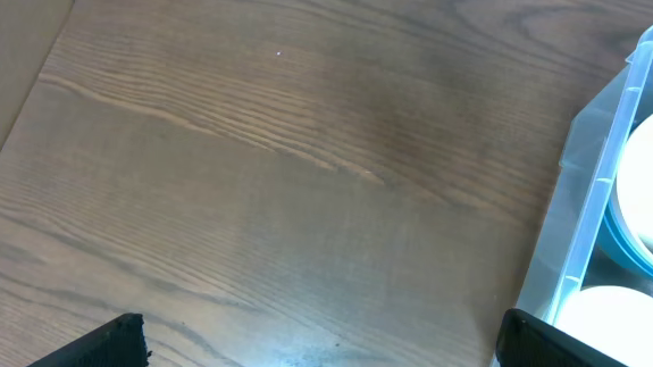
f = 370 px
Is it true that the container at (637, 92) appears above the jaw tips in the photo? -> Yes.
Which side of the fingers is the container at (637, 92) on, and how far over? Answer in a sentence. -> To be in line with the container, the fingertips should slide 247mm to the right.
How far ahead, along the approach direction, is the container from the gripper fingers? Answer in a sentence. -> Moving straight along its axis, the tool tip reaches the level of the container after 216mm.
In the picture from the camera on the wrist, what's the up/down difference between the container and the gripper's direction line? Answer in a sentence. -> Seen from the wrist camera, the container sits off the gripper axis vertically, at 24mm up.
